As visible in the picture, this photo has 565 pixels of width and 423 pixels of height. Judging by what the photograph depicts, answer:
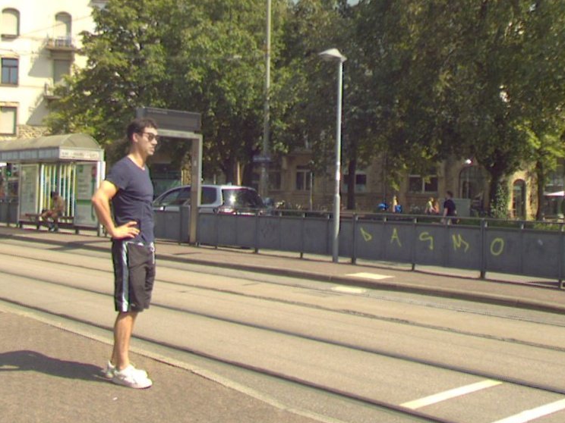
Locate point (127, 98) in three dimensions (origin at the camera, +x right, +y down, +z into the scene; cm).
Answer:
(-807, -572, 3888)

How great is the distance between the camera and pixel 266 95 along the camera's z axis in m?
29.2

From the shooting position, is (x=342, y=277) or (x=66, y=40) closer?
(x=342, y=277)

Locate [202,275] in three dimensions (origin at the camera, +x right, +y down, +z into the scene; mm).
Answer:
(-1602, 1229, 15065)

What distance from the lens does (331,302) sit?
12.3 m

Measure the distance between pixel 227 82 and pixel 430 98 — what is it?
10.1m

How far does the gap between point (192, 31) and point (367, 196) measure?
20317 mm

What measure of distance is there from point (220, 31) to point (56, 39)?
24.3 m

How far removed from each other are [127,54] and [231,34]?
5936 millimetres

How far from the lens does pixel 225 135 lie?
33.9 metres

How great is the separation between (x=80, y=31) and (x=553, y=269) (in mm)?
48484

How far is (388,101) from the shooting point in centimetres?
2411

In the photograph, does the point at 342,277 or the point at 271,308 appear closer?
the point at 271,308

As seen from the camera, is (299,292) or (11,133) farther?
(11,133)

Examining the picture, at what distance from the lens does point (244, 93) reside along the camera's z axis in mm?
30421

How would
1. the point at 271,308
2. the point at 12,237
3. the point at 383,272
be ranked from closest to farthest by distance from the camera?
the point at 271,308 < the point at 383,272 < the point at 12,237

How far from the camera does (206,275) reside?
49.4 feet

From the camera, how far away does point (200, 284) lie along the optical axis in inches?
577

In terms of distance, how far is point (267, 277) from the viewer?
14.7 meters

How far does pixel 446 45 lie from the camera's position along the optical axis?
81.0ft

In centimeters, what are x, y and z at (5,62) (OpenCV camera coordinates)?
(-1982, -1040, 5335)

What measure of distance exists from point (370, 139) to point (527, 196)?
2416 cm

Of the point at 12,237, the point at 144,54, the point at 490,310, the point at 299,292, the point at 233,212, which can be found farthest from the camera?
the point at 144,54
